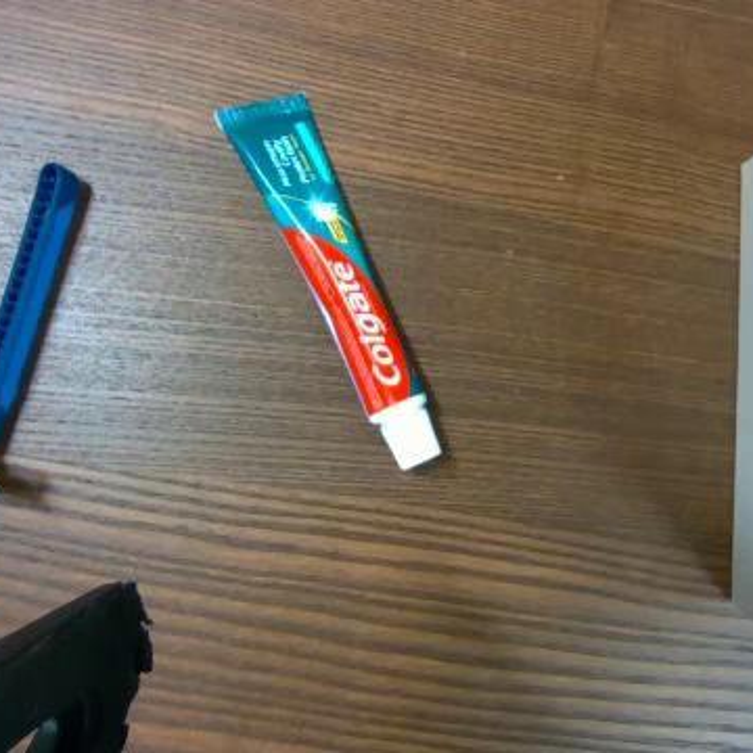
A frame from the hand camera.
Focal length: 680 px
- the white lid located at (404,427) horizontal offset from tool tip (inches; positive means right): -0.9
- the white lid located at (404,427) axial distance ahead of gripper (inches): 5.3
